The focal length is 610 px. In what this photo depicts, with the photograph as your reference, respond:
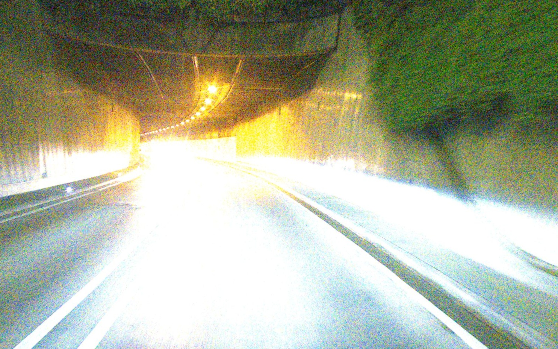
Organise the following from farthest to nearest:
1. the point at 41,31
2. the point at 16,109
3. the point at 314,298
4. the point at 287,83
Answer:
the point at 287,83
the point at 41,31
the point at 16,109
the point at 314,298

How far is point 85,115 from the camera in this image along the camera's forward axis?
25.5 metres

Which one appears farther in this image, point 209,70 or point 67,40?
point 209,70

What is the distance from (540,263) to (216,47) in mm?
17773

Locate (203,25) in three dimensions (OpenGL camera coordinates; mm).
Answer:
(-2787, 5255, -22309)

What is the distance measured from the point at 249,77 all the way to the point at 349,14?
11.6m

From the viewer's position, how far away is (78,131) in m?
24.5

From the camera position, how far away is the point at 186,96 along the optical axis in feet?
127

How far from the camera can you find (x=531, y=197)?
23.4ft

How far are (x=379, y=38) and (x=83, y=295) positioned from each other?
8.14 meters

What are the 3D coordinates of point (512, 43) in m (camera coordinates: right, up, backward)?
(2.48, 1.32, -6.43)

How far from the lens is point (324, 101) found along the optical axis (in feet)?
73.1

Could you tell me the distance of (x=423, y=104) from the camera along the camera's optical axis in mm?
9166

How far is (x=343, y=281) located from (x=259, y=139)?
1490 inches

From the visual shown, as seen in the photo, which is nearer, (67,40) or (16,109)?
(16,109)

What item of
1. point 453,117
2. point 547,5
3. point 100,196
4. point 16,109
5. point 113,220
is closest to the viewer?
point 547,5

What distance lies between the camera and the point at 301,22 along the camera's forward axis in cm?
2121

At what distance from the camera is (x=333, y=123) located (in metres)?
20.2

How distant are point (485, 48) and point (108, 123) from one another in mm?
27215

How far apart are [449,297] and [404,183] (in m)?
5.40

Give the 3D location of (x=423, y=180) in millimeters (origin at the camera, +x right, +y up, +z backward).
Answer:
(2570, -105, -10856)

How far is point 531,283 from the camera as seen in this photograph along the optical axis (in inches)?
267

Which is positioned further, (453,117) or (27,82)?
(27,82)
